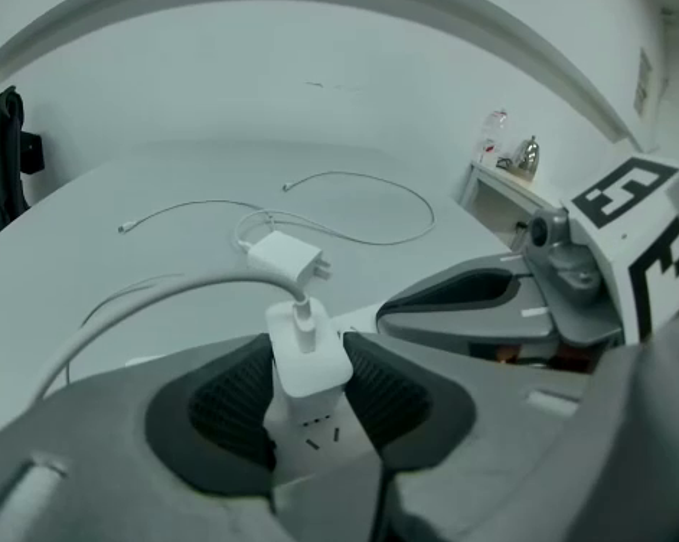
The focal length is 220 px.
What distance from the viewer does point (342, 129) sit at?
82.5cm

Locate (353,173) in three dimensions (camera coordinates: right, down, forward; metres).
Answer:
(0.043, -0.254, 0.536)

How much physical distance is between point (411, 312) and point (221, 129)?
102.2 centimetres

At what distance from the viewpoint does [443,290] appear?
0.15 meters

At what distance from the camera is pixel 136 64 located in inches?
16.66

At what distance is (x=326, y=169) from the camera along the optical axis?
53.5 cm

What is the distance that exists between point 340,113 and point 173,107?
754mm

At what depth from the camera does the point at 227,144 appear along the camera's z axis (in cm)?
65.1

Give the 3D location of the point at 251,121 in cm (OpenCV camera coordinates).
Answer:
(-36.4, -62.9, 73.6)

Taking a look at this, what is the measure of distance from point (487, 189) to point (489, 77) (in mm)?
589

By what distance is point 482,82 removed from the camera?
72.9 centimetres

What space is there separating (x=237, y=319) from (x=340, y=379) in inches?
5.11

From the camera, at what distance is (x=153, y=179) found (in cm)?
36.7

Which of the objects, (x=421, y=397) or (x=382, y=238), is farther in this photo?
(x=382, y=238)

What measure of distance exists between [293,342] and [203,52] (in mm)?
1101

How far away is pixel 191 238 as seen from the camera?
25.0 centimetres

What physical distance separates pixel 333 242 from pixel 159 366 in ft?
0.84

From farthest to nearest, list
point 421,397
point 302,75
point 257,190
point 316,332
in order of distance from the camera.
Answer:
point 302,75 > point 257,190 > point 316,332 > point 421,397

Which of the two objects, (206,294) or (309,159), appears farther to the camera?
(309,159)

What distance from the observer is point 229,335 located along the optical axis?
172 mm

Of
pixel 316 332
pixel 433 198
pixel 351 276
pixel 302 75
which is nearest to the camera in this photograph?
pixel 316 332

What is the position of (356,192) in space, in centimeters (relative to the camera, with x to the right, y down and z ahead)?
(3.9, -16.5, 44.1)

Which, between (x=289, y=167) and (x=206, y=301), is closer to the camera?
(x=206, y=301)
